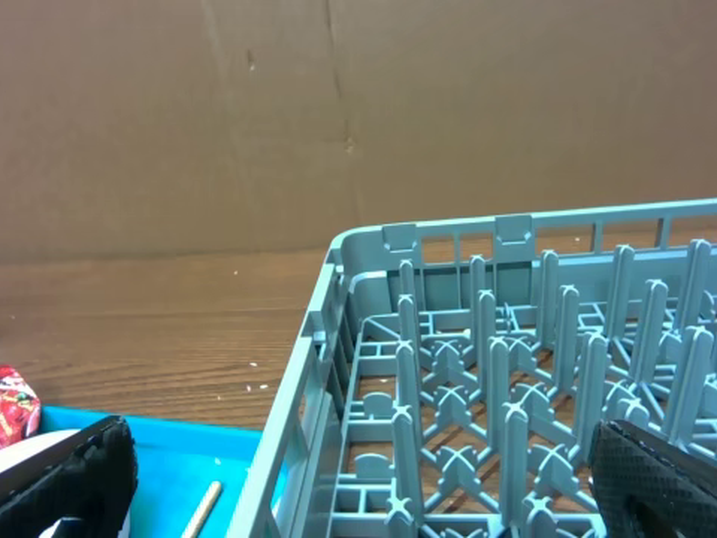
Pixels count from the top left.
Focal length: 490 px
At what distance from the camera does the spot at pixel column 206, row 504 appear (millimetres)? around 300 millimetres
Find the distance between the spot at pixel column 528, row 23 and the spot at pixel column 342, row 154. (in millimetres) around 249 millimetres
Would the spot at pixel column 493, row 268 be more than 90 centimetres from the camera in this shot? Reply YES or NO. NO
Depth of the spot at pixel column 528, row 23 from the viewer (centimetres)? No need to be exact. around 50 centimetres
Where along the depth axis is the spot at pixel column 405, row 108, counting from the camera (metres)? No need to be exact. around 0.56 metres
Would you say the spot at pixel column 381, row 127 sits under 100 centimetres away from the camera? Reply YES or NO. YES
